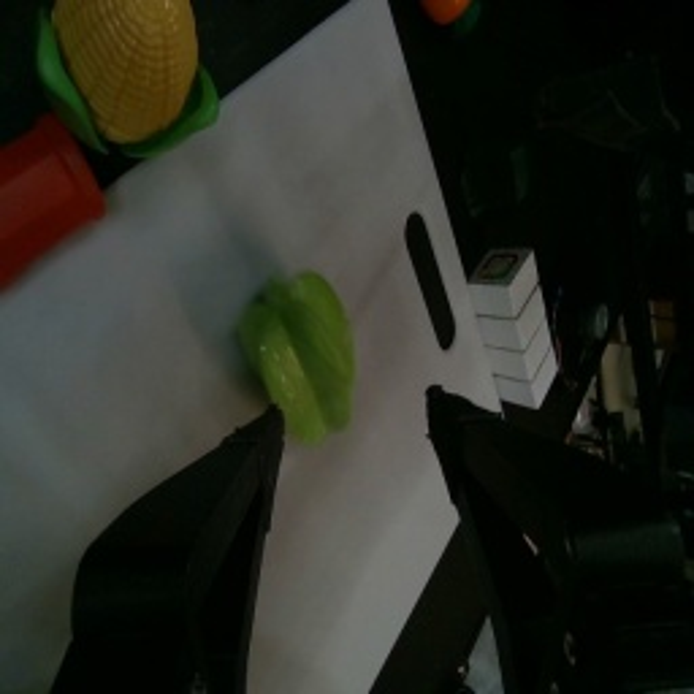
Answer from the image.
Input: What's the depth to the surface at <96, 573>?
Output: Approximately 2.8 in.
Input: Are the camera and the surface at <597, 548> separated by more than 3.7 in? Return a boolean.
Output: False
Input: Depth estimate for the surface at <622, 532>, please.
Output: 2.8 in, roughly.
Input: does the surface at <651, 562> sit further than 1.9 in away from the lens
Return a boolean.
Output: True
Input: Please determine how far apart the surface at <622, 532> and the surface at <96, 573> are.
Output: They're about 3.5 in apart.
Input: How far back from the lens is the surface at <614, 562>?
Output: 2.8 in from the camera.
